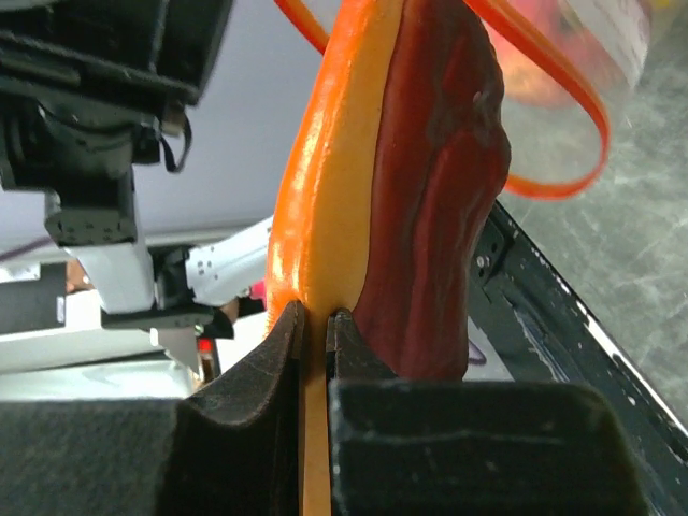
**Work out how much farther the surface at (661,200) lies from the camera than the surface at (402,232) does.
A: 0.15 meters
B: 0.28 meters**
A

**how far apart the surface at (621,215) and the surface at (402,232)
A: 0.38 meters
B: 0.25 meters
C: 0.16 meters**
B

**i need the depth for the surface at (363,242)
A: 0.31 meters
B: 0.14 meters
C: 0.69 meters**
B

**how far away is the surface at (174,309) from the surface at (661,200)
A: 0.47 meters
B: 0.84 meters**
A

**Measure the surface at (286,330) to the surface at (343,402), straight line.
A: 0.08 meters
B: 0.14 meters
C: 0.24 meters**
A

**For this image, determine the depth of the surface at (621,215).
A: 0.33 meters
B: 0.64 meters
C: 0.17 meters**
A

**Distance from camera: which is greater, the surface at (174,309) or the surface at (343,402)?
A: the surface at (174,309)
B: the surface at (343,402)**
A

